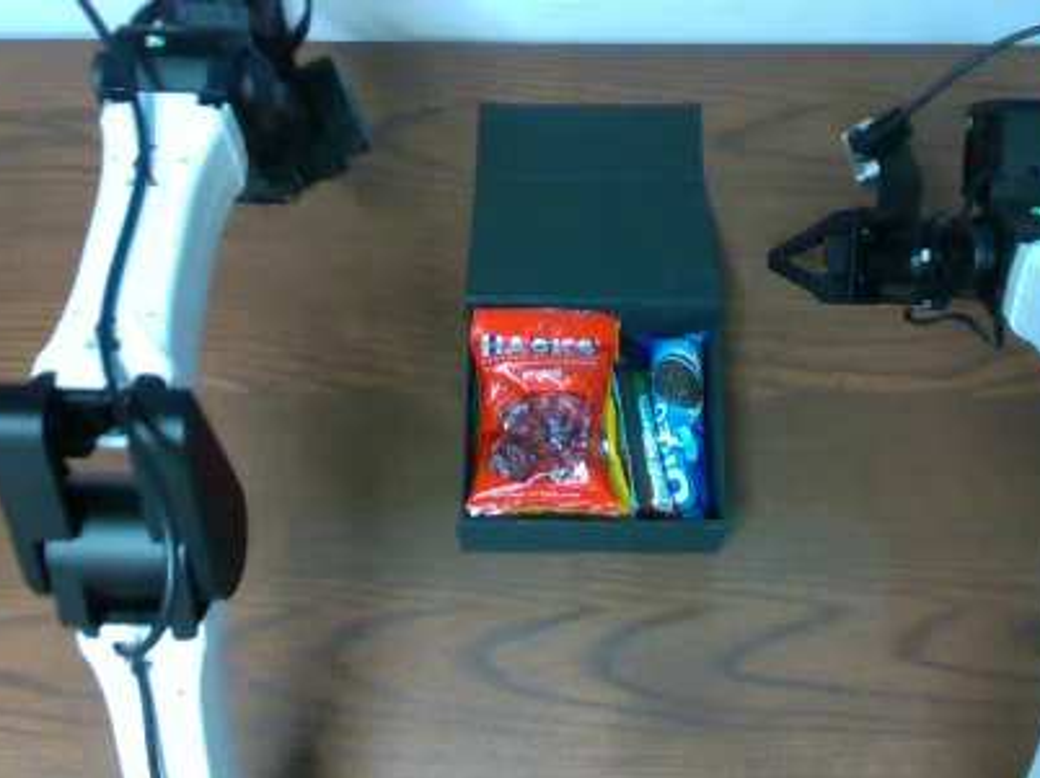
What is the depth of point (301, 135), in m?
0.759
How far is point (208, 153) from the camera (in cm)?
59.0
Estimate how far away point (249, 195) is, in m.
0.804
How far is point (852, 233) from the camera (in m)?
0.809
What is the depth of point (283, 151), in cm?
74.8
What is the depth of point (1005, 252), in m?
0.693
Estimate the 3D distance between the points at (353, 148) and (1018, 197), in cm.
43.2
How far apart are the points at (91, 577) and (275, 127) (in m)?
0.280
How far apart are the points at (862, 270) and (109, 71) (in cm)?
49.1
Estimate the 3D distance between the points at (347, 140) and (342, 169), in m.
0.033
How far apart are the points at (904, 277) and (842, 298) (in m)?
0.044
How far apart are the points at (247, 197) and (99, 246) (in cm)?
26.0
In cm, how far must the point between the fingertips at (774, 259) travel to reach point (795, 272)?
2.8
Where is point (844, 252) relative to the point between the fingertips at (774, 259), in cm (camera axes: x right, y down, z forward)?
3.9, 0.6, -6.7
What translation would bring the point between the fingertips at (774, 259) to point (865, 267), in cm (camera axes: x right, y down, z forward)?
4.8, 2.1, -9.0
